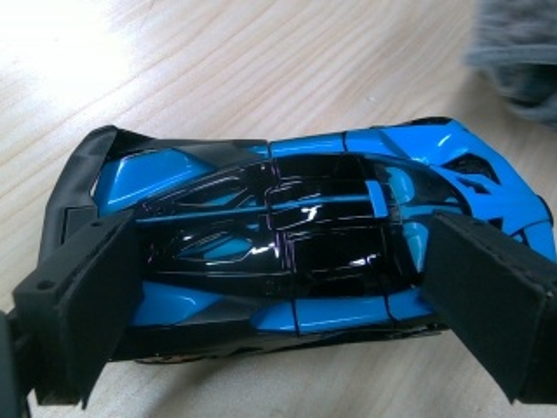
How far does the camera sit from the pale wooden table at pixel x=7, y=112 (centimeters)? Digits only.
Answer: 15.5
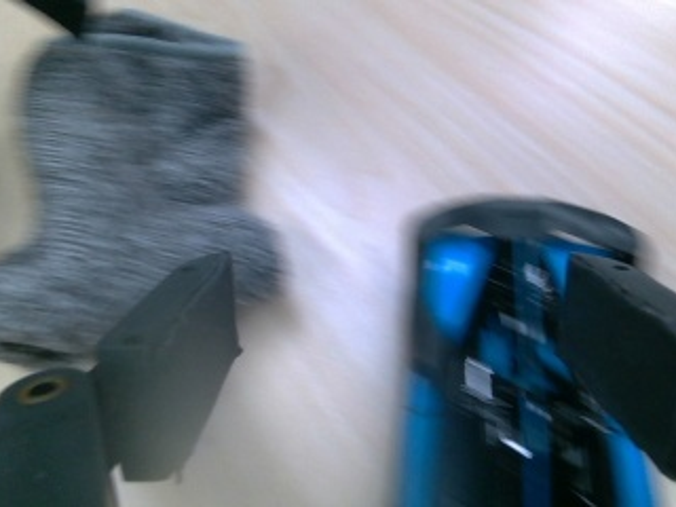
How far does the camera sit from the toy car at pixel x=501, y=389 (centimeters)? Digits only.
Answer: 12.0
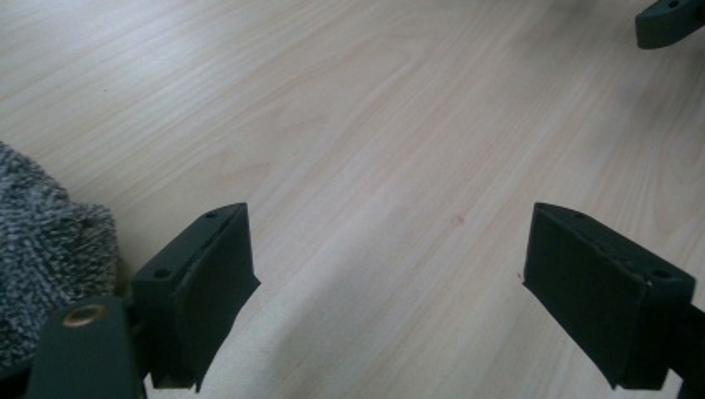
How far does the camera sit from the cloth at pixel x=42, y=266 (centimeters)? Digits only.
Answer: 10.8
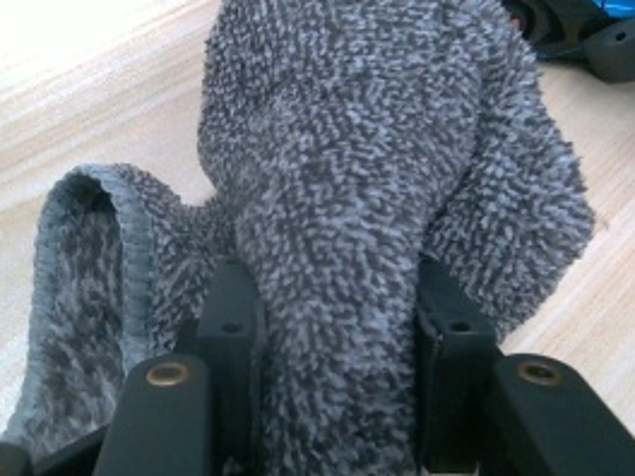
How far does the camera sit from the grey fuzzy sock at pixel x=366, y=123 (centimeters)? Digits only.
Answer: 8.3
